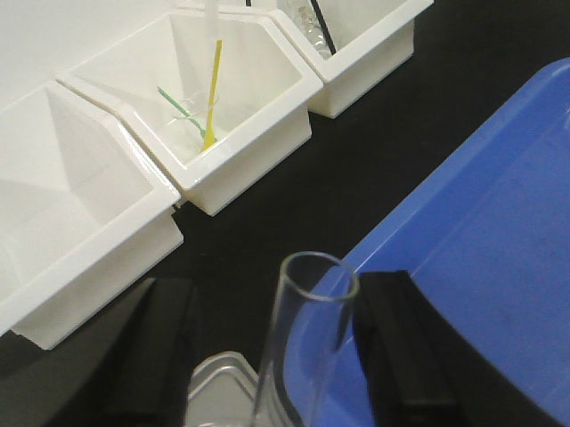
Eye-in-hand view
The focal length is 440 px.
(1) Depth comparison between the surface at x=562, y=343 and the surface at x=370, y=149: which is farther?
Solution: The surface at x=370, y=149.
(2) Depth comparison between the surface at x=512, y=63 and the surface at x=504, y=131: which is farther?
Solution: The surface at x=512, y=63.
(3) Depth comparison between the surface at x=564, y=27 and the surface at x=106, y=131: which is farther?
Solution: The surface at x=564, y=27.
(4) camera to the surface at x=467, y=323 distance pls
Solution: That's 24.3 centimetres.
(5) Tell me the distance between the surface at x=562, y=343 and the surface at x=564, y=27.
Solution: Approximately 34.2 centimetres.
